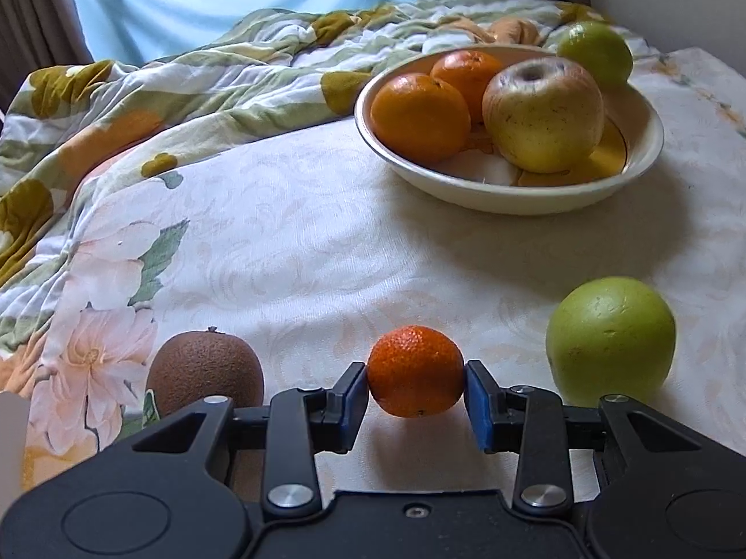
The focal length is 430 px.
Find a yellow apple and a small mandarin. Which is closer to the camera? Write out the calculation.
Yellow apple: at (543, 114), depth ≈ 20.0 cm
Small mandarin: at (414, 371), depth ≈ 12.6 cm
Depths: 12.6 < 20.0
Closer to the camera: small mandarin
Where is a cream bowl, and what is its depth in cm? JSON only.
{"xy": [532, 197], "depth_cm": 19.2}
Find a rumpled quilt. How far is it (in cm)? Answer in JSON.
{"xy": [129, 103], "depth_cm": 63.2}
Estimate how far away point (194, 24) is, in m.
1.112
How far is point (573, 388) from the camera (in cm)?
13.9
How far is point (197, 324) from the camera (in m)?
0.199
